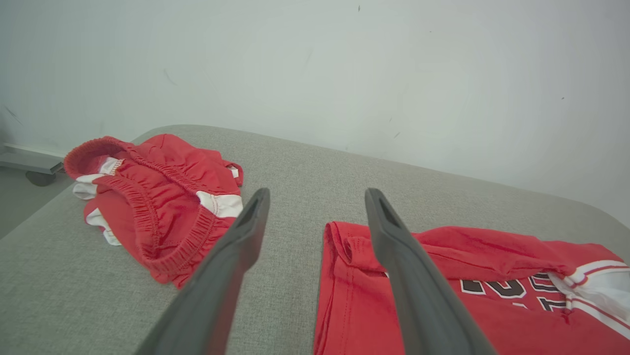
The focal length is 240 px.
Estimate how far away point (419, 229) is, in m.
0.287
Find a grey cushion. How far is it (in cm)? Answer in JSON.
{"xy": [84, 302], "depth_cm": 16.8}
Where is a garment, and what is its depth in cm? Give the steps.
Location: (158, 185)
Opposite edges: (108, 242), (186, 142)
Size in the image = sqrt((186 - 108)^2 + (242 - 142)^2) = 127 px
Physical size ≈ 12.8 cm
Depth = focal length * physical size / size in the image = 240 * 12.8 / 127 = 24.2 cm
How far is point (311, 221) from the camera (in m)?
0.264
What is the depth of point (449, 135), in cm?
60.6
